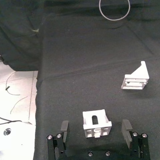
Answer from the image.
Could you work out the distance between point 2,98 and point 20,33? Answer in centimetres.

58.8

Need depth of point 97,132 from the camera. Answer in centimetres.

17.6

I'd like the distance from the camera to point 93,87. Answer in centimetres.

24.5

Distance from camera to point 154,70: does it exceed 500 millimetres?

no

